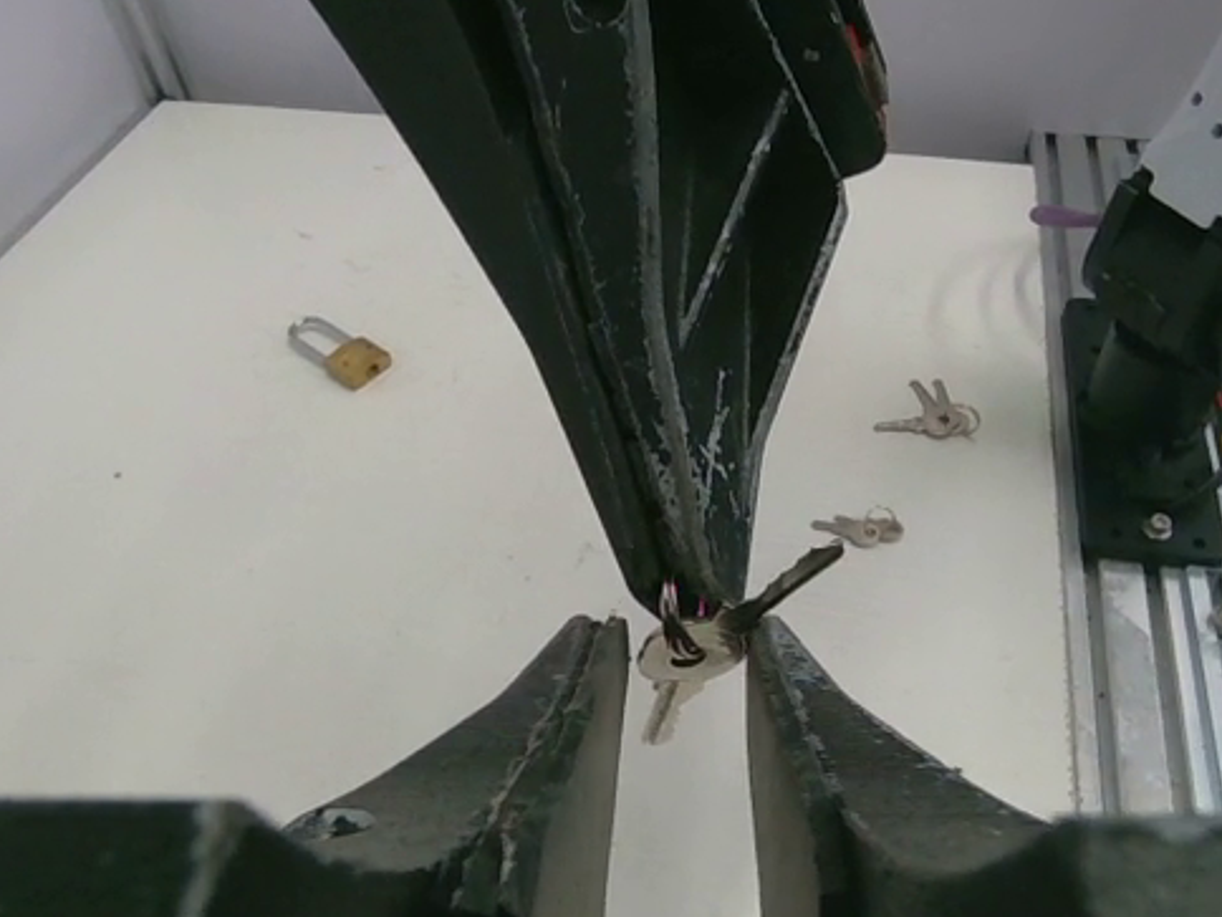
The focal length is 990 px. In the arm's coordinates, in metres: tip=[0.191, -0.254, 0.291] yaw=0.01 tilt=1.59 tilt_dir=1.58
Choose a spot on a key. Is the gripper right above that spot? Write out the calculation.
Key: at (945, 418)
Where the gripper would land: (680, 637)
Error right in the picture ≈ 0.134 m
Error up in the picture ≈ 0.323 m
Picture right, in the arm's axes = (cos(yaw), sin(yaw)) = (cos(0.01), sin(0.01)) = (1.000, 0.010)
Picture up, in the arm's axes = (-sin(yaw), cos(yaw)) = (-0.010, 1.000)
Move = error right × picture right + error up × picture up = 0.134 × (1.000, 0.010) + 0.323 × (-0.010, 1.000) = (0.131, 0.324) m
Target = tip + move = (0.191, -0.254) + (0.131, 0.324) = (0.322, 0.070) m
Length of the move = √(0.131² + 0.324²) = 0.349 m
Lined up (within 0.02 m)? 0.349 ≥ 0.02, so no
